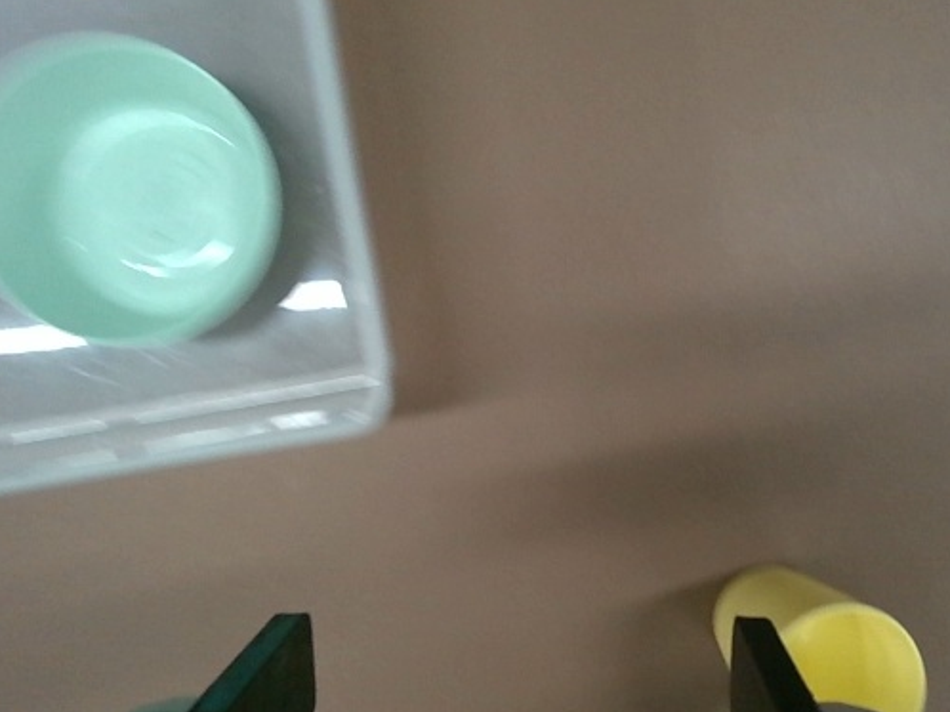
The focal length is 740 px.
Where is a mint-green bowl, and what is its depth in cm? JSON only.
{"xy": [121, 189], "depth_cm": 33.3}
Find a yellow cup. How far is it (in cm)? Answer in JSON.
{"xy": [828, 653], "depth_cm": 35.6}
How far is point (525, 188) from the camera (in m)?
0.354
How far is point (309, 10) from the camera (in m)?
0.335
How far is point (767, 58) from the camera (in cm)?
36.3
